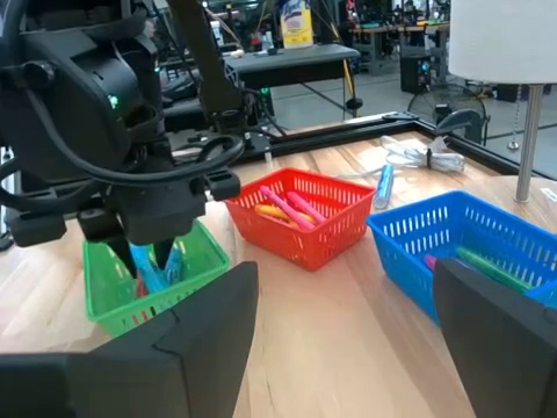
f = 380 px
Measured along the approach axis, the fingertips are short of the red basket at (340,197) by 33 cm.
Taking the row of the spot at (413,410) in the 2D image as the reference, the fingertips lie above it.
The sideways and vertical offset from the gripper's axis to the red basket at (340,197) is 2 cm to the right and 9 cm down.
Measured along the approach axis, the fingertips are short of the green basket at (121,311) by 14 cm.
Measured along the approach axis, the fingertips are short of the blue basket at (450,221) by 26 cm.
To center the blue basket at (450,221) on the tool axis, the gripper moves 13 cm to the right and 9 cm down.
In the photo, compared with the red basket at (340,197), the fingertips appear lower.
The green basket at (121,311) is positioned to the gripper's left.
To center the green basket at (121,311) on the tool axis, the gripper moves 15 cm to the left and 11 cm down.
